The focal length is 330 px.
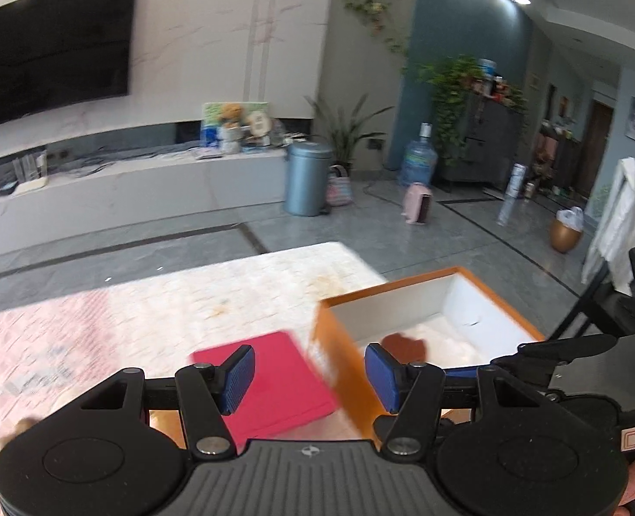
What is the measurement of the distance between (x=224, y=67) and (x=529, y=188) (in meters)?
3.519

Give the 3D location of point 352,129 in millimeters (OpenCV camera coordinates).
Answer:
(242, -875, 2096)

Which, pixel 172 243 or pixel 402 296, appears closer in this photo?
pixel 402 296

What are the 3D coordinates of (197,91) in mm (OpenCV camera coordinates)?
(-659, -934, 1554)

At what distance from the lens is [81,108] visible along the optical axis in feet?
4.047

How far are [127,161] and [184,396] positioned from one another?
180.0cm

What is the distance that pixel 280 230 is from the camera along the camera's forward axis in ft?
5.415

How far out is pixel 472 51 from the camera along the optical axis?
7.578 feet

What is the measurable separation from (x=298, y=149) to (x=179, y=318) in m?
1.366

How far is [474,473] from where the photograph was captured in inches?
1.81

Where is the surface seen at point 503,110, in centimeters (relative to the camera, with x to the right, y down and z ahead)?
(177.3, -143.2, 251.6)

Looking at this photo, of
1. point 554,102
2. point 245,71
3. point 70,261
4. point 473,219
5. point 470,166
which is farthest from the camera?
point 554,102

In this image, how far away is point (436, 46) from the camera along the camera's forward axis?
6.936 feet

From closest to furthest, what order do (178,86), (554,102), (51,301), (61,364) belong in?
(61,364) < (51,301) < (178,86) < (554,102)

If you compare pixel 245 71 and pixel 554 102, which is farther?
pixel 554 102

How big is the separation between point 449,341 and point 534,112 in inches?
172.61

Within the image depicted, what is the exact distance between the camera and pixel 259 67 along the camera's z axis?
165.6cm

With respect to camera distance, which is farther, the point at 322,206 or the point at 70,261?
the point at 322,206

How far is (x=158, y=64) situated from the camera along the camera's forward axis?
52.97 inches

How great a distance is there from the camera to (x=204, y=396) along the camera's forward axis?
78mm

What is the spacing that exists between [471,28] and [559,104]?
2.720 meters

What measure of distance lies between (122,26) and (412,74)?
6.638ft

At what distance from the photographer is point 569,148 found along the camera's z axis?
12.219 ft
